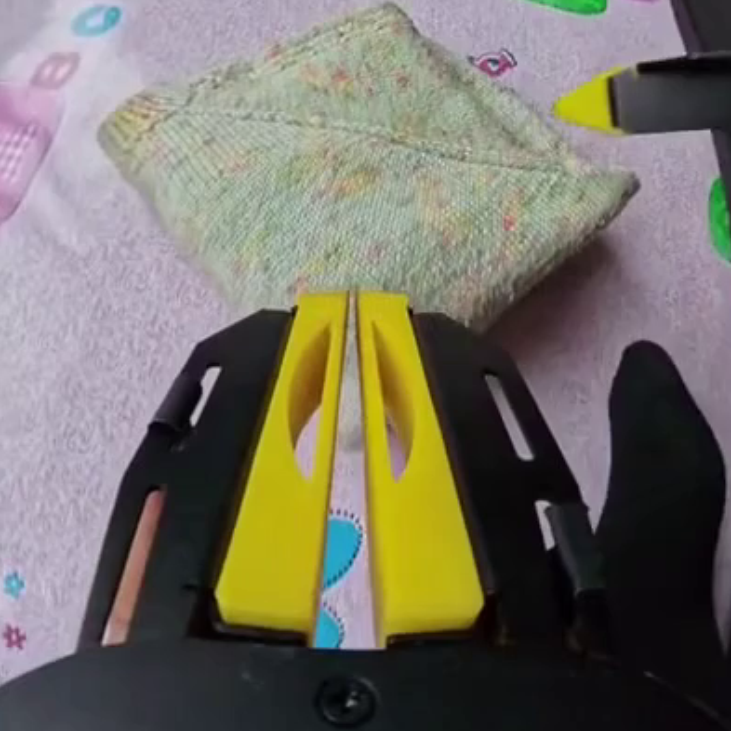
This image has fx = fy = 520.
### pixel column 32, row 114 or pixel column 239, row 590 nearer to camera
pixel column 239, row 590

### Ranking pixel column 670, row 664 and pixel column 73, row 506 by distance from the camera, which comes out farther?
pixel column 73, row 506

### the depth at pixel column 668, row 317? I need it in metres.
about 0.317 meters

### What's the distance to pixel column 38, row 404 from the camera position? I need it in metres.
about 0.277 meters

